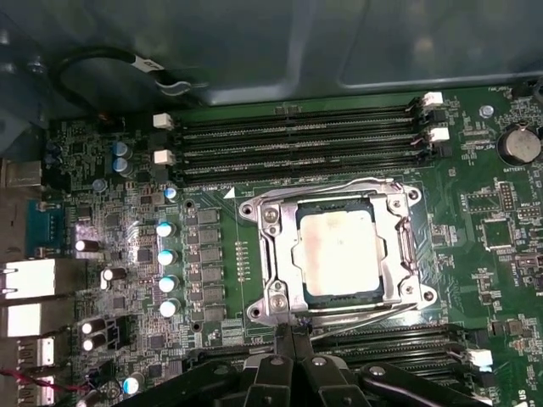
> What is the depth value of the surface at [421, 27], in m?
0.147 meters
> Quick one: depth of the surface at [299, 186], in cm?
19.1 centimeters
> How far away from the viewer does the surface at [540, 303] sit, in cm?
18.5 centimeters
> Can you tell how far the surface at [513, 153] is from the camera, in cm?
19.1 centimeters
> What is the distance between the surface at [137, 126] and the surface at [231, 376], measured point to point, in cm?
15.2 centimeters
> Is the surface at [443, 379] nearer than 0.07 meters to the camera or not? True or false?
False
